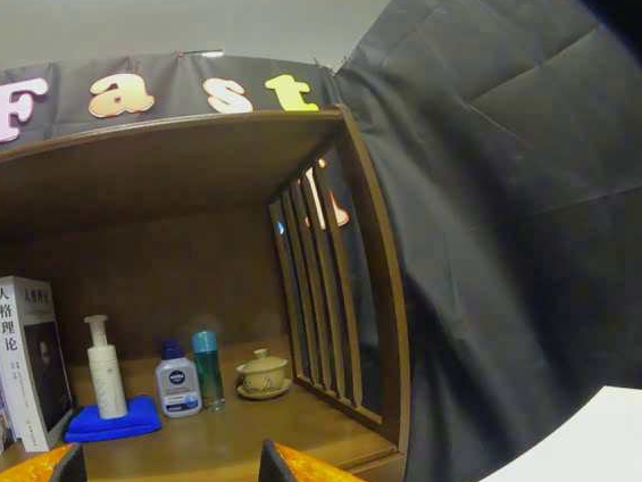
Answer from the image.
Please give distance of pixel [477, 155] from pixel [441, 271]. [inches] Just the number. 16.0
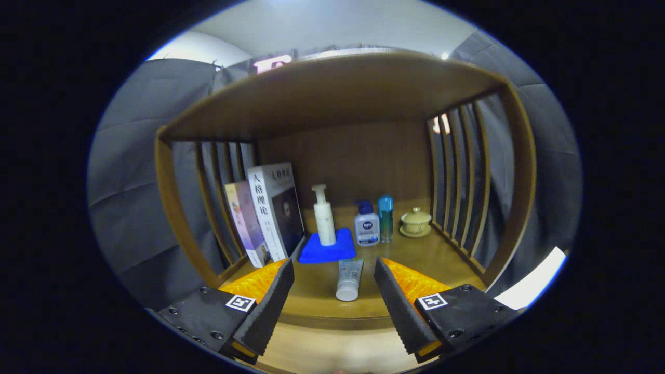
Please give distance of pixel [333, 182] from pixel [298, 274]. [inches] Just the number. 12.0
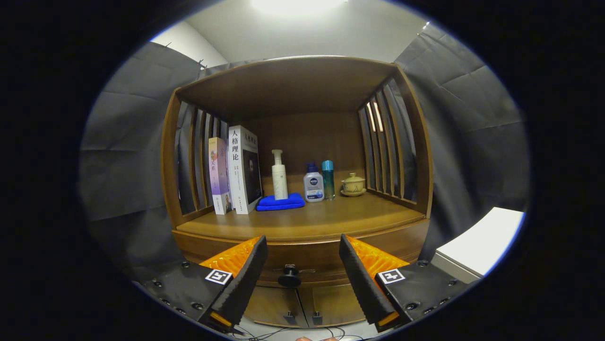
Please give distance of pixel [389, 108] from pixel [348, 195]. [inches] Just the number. 13.6
